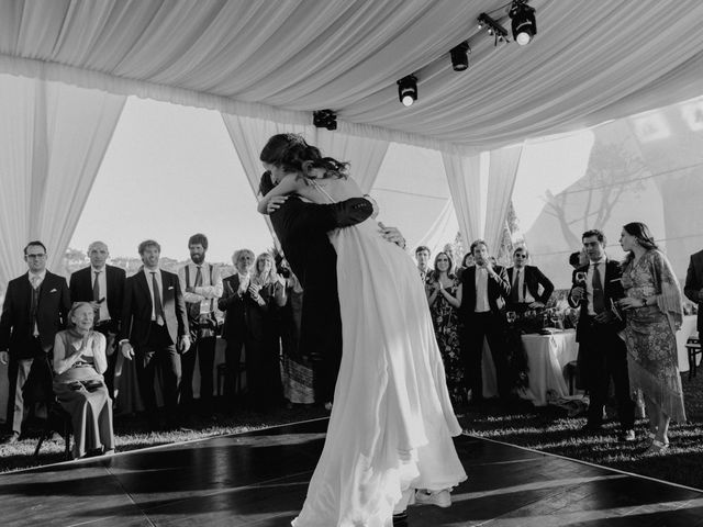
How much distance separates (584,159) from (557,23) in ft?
12.2

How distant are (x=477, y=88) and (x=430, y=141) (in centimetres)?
220

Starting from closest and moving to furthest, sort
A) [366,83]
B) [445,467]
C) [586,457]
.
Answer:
1. [445,467]
2. [586,457]
3. [366,83]

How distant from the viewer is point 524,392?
17.2ft

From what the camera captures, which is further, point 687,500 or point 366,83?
point 366,83

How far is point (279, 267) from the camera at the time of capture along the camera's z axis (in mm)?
6090

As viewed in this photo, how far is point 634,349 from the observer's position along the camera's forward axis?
144 inches

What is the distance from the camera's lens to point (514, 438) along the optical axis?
394 cm

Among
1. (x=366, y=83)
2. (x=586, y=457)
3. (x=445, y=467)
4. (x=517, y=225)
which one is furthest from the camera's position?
(x=517, y=225)

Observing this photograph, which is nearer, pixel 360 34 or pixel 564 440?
pixel 564 440

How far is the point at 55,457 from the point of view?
151 inches

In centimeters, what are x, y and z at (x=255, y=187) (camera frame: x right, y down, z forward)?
(-121, -96, 677)

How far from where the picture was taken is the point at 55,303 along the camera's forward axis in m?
4.32

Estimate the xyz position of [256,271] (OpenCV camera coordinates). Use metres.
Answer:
(-0.99, 0.09, 5.62)

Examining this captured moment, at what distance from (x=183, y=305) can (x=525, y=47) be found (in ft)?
13.8

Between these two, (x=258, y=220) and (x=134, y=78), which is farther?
(x=258, y=220)

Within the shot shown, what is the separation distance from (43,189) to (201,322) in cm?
211

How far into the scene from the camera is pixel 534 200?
896cm

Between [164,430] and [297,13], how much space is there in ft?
12.1

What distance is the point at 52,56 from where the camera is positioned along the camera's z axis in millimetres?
5172

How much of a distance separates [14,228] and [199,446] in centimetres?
323

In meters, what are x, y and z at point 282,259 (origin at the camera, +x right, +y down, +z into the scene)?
(-0.80, -0.04, 6.23)

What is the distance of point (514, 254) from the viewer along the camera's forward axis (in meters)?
5.62
